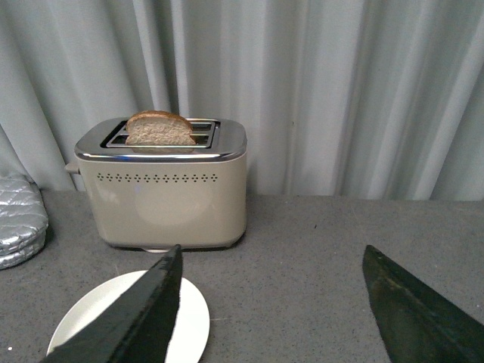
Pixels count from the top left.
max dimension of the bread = 9.6 cm
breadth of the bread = 4.9 cm
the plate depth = 38.5 cm
